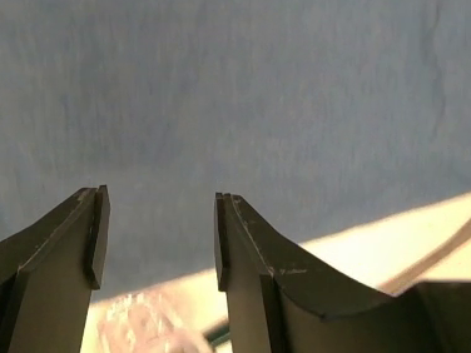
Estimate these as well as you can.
Going 24 centimeters along the direction the fingers point: short of the cloth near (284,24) still?
A) Yes
B) No
B) No
The cloth, left or right of the fingertips, and how much?
A) left by 7 centimeters
B) right by 7 centimeters
B) right by 7 centimeters
